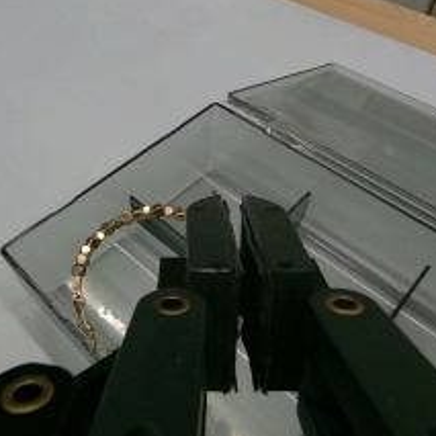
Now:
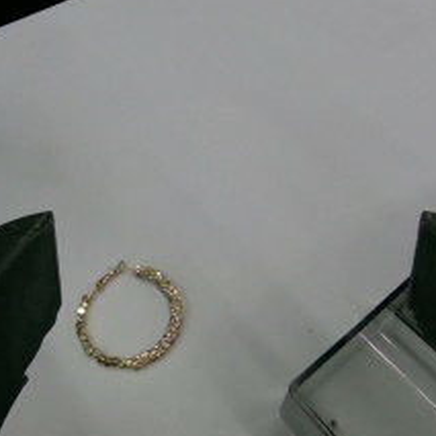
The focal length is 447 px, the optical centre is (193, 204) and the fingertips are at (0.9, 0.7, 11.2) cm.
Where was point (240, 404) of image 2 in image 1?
[10, 298]
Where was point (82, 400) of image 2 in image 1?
out of view
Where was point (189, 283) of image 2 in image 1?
out of view
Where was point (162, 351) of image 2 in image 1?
out of view
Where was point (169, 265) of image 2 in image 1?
out of view
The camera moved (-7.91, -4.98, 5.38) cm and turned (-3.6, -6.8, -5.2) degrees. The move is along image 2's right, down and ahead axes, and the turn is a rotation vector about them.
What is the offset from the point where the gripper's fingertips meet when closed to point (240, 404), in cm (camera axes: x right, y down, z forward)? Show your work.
Match in image 1: (10, 298)
Lens distortion: small
Corrected for the turn = (10, 298) rotated by (3.6, 6.8, 5.2) degrees = (65, 252)
Disparity in x = 65 − 240 = -175 px
Pixels from centre = 65 − 193 = -128 px
Depth = (focal length × move right − pixels from centre × move ahead) ÷ disparity = (447 × (-7.91) − (-128) × 5.38) ÷ (-175) = (-3535.77 − (-688.64)) ÷ (-175) = -2847.13 ÷ (-175) = 16.3 cm
Right of the camera = (x − centre x) × depth ÷ focal length = (240 − 193) × 16.3 ÷ 447 = 1.7 cm
Down from the camera = (y − centre y) × depth ÷ focal length = (404 − 204) × 16.3 ÷ 447 = 7.3 cm
From the fingertips = (right, down, depth) − fingertips = (1.7, 7.3, 16.3) − (0.9, 0.7, 11.2) = (0.8, 6.6, 5.1) cm
Would the fingertips close on that exact spot? no
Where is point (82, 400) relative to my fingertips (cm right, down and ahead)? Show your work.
Match in image 1: out of view, so can't triangulate
Depth by eye ≈ 16.5 cm
Right of the camera = (x − centre x) × depth ÷ focal length = (82 − 193) × 16.5 ÷ 447 = -4.1 cm
Down from the camera = (y − centre y) × depth ÷ focal length = (400 − 204) × 16.5 ÷ 447 = 7.2 cm
From the fingertips = (right, down, depth) − fingertips = (-4.1, 7.2, 16.5) − (0.9, 0.7, 11.2) = (-5.0, 6.5, 5.3) cm
Would the fingertips close on that exact spot? no
